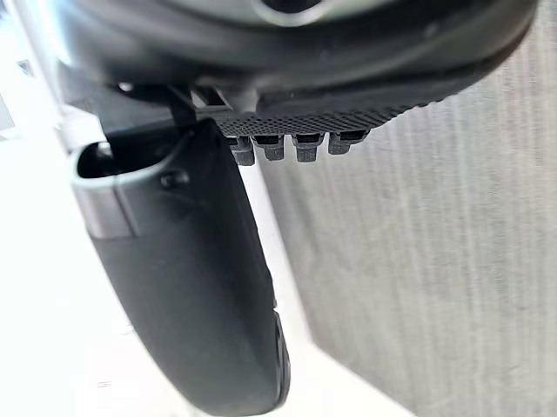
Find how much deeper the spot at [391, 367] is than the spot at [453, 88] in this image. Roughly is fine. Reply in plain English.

by 102 cm

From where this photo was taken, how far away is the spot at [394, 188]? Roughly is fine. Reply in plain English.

That's 78 cm.

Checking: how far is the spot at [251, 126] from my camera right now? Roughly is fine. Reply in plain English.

I'd estimate 9 cm.

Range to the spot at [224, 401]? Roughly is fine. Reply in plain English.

Around 7 cm.

